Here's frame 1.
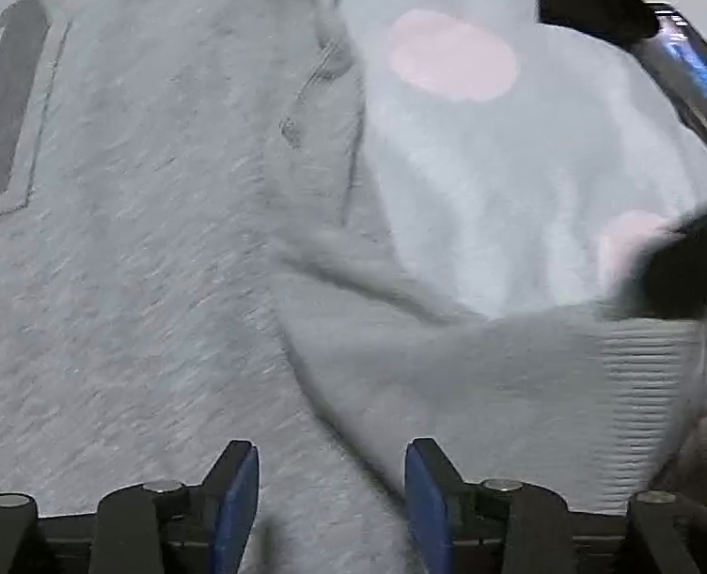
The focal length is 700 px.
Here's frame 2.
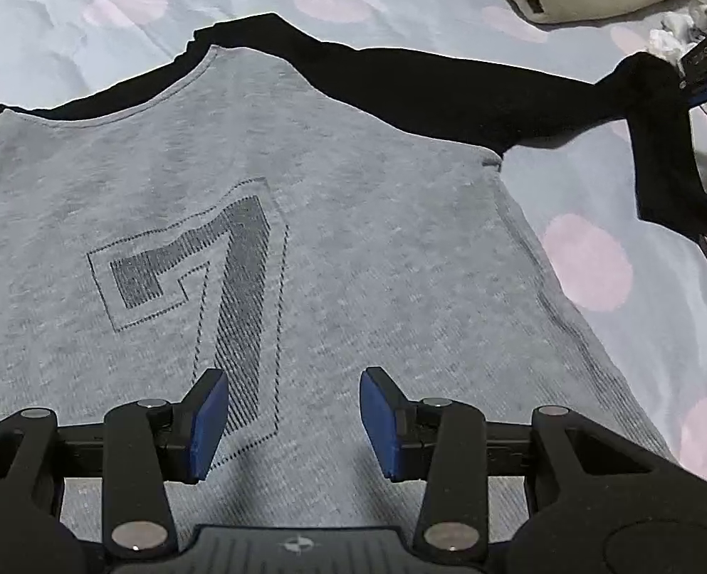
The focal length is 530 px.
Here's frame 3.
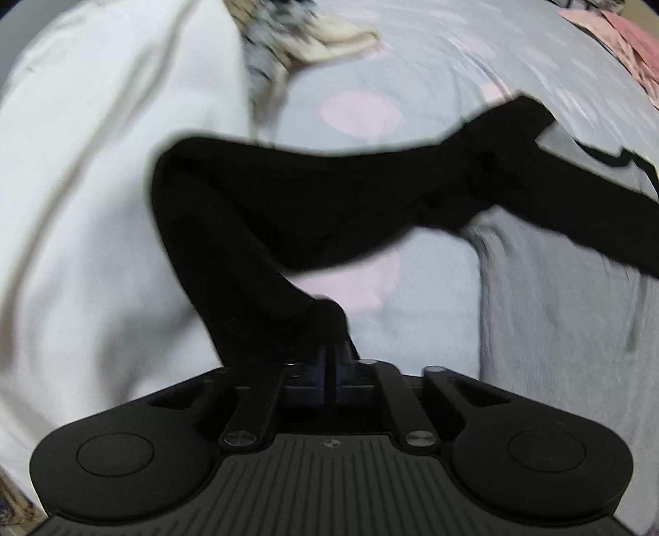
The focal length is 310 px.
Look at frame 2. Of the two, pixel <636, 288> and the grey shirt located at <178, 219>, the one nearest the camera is the grey shirt located at <178, 219>.
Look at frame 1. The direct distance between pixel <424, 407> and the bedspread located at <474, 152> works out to 14.6 cm.
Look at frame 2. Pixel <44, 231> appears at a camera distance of 23.4 cm.
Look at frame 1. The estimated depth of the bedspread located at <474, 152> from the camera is 29.7 cm.
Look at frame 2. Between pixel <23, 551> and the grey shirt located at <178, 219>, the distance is 22.2 cm.
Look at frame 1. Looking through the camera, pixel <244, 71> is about 29.0 cm away.
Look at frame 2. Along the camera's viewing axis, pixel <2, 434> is 7.7 cm out.
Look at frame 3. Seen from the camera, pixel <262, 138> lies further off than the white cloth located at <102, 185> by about 10.0 cm.
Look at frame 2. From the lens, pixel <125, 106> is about 28.7 cm away.
